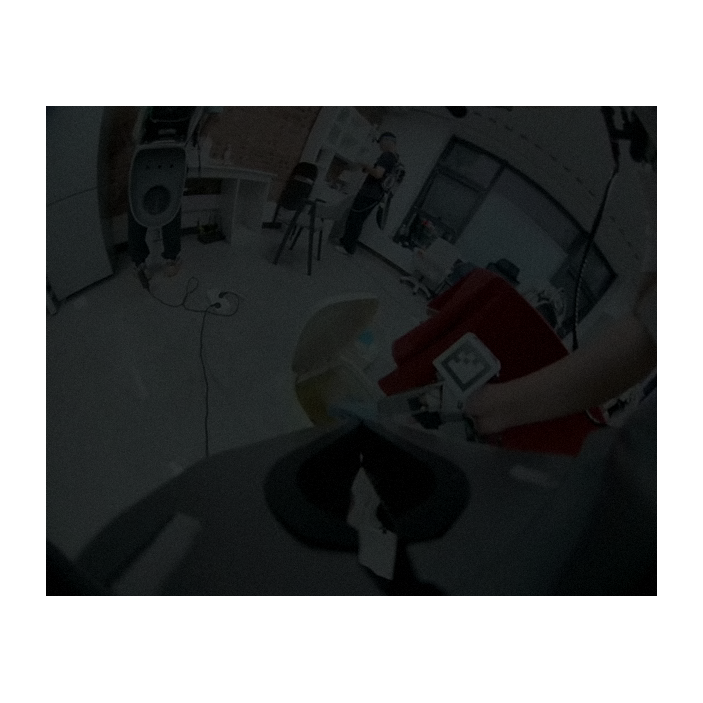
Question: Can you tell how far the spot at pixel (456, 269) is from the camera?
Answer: 7.1 feet.

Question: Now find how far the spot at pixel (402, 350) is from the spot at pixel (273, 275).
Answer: Roughly 4.3 feet in a straight line.

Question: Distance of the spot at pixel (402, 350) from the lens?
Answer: The spot at pixel (402, 350) sits about 1.2 feet away.

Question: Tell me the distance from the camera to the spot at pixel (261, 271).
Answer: Somewhere near 4.0 feet.

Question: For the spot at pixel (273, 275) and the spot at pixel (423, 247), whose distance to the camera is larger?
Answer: The spot at pixel (423, 247) is farther.

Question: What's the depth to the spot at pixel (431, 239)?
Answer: Its depth is about 8.0 feet.

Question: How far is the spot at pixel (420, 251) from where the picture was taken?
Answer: Looks like 7.3 feet.

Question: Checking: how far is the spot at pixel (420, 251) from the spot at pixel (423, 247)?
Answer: Around 1.6 feet, point to point.

